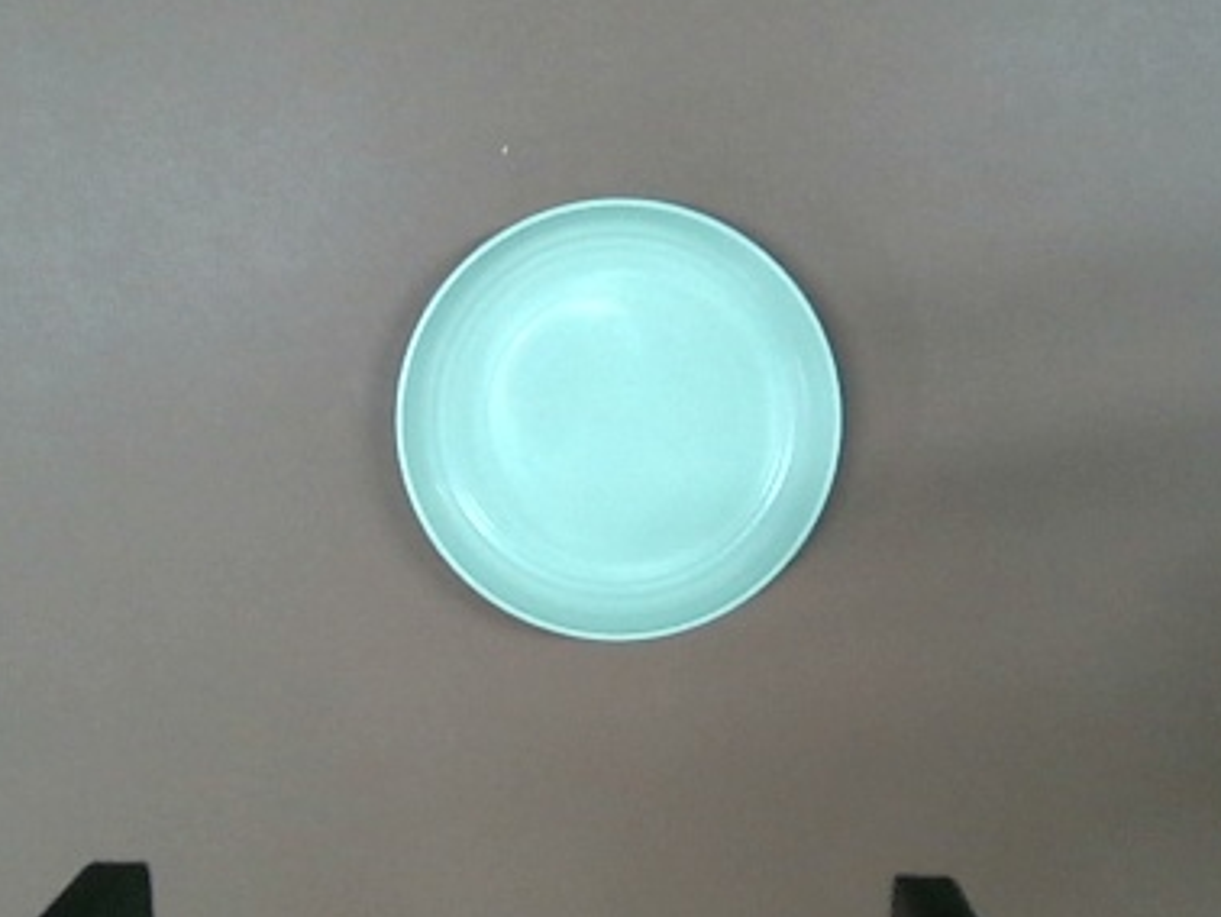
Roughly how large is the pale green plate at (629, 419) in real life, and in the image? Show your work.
Actual size ≈ 18.7 cm
Edges: (398, 419), (841, 419)
Apparent size = 841 − 398 = 443 px
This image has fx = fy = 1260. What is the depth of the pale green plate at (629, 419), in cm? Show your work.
Depth = focal length × actual size / apparent size = 1260 × 18.7 / 443 = 53.2 cm
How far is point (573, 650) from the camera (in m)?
0.562
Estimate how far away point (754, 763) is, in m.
0.567
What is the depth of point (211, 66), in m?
0.524
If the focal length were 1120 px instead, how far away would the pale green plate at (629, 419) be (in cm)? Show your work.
Depth = focal length × actual size / apparent size = 1120 × 18.7 / 443 = 47.3 cm
